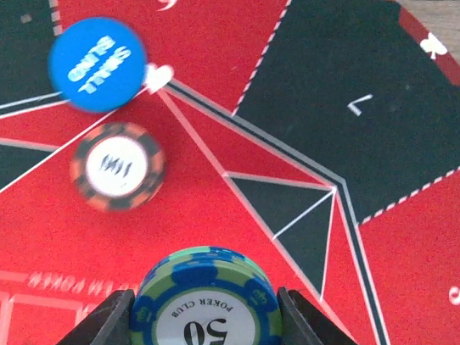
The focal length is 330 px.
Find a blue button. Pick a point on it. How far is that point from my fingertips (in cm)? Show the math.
Where the fingertips would meet: pixel (204, 309), depth: about 9.5 cm
Blue button: pixel (98, 58), depth: about 16.8 cm
Ahead = object depth - fingertip depth = 16.8 - 9.5 = 7.3 cm
Right of the fingertips: about -5.3 cm
Down from the fingertips: about -10.2 cm
Total distance = sqrt(ahead^2 + right^2 + down^2) = sqrt(7.3^2 + (-5.3)^2 + (-10.2)^2) = 13.6 cm
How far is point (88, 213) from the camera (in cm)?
16.8
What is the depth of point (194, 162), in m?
0.172
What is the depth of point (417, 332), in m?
0.174
